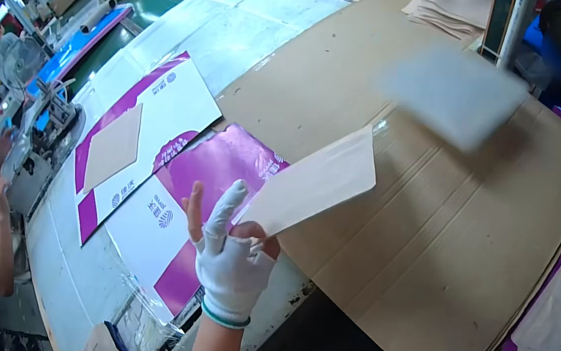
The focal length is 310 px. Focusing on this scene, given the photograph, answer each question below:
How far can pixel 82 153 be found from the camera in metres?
0.824

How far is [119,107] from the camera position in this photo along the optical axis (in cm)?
84.0

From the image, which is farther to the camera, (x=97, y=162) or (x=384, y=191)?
(x=97, y=162)

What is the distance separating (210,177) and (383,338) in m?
0.416

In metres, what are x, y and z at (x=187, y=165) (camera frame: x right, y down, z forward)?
(-0.195, -0.023, 0.623)

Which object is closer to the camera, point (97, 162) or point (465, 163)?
point (465, 163)

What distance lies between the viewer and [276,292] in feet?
1.479

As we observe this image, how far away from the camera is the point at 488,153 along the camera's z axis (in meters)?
0.433

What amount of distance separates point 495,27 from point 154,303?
0.834 meters

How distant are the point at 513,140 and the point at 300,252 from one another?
0.422m

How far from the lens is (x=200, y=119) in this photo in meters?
0.662

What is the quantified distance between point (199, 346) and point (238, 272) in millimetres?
117

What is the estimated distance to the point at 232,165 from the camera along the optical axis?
580 mm

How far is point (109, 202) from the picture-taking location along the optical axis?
2.183 ft

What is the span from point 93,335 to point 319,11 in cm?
93.9

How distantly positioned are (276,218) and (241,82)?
45.7 centimetres

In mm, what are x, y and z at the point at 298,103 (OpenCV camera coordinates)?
(32, -142, 603)

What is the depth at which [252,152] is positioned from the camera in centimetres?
57.6

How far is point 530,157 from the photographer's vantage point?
0.409 metres

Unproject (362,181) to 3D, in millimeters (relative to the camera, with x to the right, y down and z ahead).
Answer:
(75, 5, 278)
